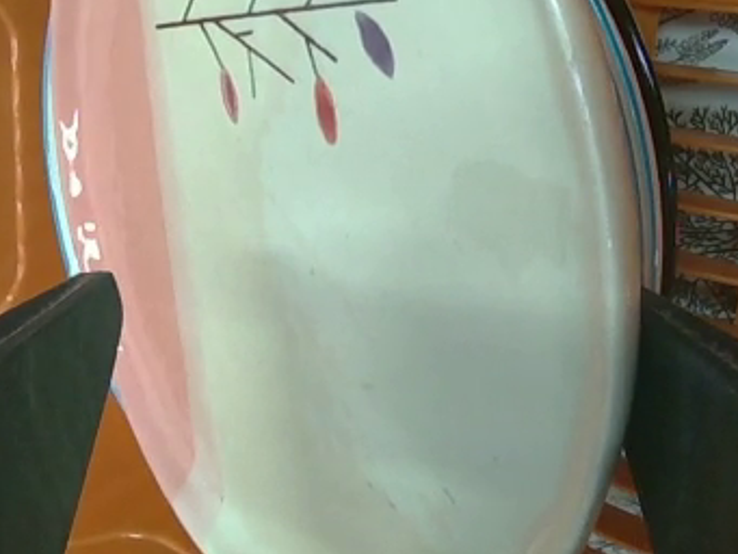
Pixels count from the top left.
Query: Is the separation between the surface at column 53, row 440 and the camera under 0.16 metres?
Result: Yes.
Query: Could you estimate how far the surface at column 124, row 198 is from the camera? Roughly is fine.
Result: Approximately 0.25 metres.
Query: How far is the surface at column 169, row 457 from where the picture was taken? Roughly is fine.
Result: Approximately 0.27 metres.
Query: Depth to the surface at column 221, row 360, please. Roughly is fine.
Result: Approximately 0.23 metres.
Query: Can you tell how far the surface at column 583, row 288 is from the camera? Roughly is fine.
Result: Approximately 0.14 metres.
Query: I'm checking: the surface at column 187, row 423 further than 0.1 metres from the camera?
Result: Yes.
